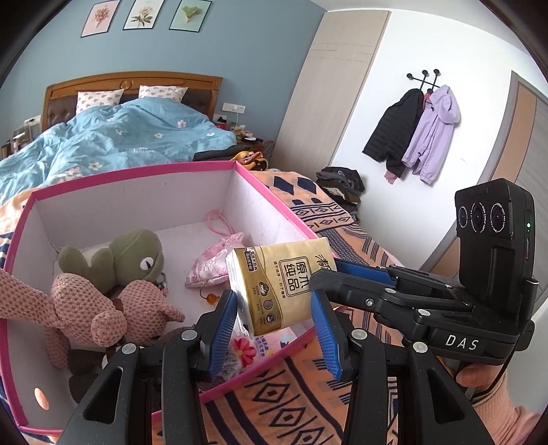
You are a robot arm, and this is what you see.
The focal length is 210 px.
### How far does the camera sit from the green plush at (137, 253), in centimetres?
17.9 cm

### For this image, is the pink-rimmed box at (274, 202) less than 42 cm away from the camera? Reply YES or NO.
YES

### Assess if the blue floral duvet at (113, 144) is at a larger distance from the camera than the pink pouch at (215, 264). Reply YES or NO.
YES

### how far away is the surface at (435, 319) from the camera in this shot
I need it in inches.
2.8 in

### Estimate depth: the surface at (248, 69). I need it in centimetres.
156.8 cm

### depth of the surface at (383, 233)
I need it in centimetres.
148.0 cm

